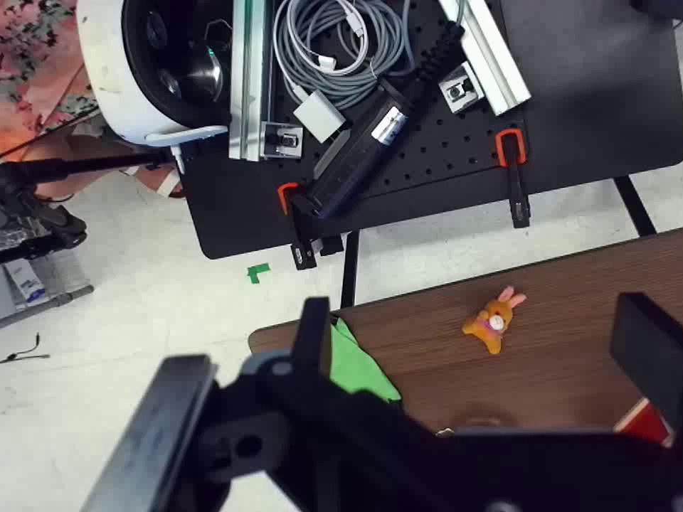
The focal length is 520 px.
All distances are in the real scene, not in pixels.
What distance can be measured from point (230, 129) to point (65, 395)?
179.6 cm

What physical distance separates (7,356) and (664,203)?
2231 mm

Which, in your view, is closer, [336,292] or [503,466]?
[503,466]

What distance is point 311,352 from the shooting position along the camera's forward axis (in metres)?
0.125

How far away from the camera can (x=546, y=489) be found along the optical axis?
0.078 m

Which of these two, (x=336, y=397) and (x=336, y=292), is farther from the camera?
(x=336, y=292)

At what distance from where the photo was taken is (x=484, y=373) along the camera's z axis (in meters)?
0.696

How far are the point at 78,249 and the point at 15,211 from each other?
134.1 cm

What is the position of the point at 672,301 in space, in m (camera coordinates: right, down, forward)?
(0.387, 0.053, 0.580)

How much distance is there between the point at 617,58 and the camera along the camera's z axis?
509mm

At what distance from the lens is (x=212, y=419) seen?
108 millimetres

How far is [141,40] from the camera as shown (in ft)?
1.755

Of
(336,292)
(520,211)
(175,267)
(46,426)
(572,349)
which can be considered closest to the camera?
(520,211)

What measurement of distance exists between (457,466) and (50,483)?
253.4 centimetres

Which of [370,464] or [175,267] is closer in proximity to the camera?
[370,464]

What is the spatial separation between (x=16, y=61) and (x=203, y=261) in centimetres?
78.5

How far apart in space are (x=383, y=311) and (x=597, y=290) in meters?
0.280

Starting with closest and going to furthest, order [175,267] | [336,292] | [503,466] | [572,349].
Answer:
1. [503,466]
2. [572,349]
3. [336,292]
4. [175,267]

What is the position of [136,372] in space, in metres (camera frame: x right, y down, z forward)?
(-0.718, 0.413, 1.907)

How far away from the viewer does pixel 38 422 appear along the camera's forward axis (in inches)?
82.88

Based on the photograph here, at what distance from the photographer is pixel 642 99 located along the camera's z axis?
51.0 cm

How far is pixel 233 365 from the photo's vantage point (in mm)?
1759

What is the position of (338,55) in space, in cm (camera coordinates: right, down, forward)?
(-0.3, -22.5, 58.7)
